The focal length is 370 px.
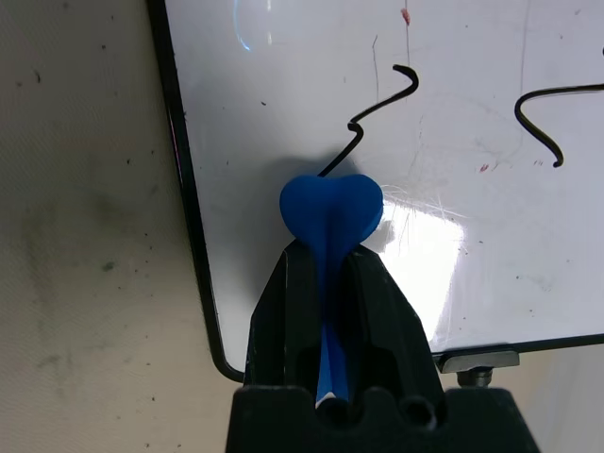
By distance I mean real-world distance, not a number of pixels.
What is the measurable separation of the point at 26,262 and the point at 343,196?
8.8 cm

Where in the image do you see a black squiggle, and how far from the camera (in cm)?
[401, 94], 12.3 cm

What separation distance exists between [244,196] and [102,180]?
4.5 cm

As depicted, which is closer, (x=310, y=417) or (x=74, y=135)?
(x=310, y=417)

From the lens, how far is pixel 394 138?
12.7cm

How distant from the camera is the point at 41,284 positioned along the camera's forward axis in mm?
96

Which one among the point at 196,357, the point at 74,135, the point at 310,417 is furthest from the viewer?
the point at 196,357

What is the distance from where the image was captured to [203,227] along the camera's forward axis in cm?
12.8

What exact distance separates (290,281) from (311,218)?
0.03m

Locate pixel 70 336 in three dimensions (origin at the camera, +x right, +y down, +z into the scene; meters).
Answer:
(-0.063, 0.031, 0.103)

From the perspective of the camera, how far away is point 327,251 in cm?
11.2

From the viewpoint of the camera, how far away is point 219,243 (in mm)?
131

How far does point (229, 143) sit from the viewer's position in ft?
0.41

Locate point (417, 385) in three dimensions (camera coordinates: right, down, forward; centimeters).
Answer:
(2.4, 3.1, 7.3)

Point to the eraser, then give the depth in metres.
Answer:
(331, 210), 0.114 metres

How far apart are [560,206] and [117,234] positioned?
156 millimetres

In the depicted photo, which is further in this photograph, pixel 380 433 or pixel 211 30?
pixel 211 30

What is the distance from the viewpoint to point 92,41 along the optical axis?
0.10m

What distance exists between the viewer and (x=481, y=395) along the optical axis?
0.215 feet
